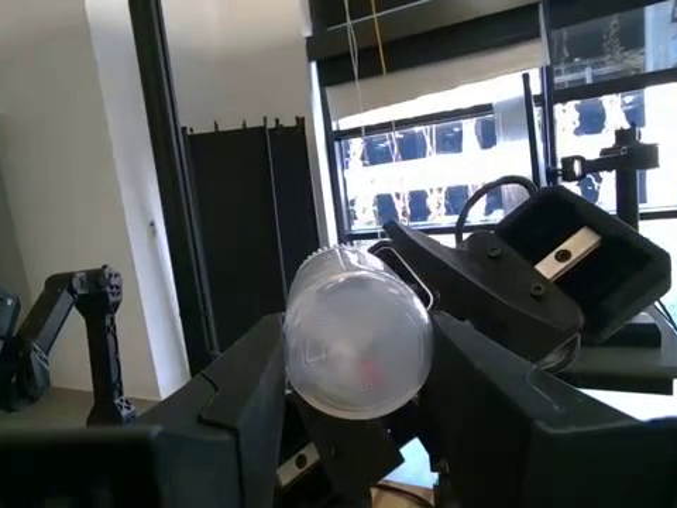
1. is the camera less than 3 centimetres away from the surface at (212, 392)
No
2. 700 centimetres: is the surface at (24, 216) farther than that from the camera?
No
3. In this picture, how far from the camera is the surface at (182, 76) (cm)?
311.0 centimetres
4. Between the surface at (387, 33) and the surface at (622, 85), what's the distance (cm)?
155.6 centimetres
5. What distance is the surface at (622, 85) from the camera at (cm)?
294.6 centimetres
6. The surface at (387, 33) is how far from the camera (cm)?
324.6 centimetres
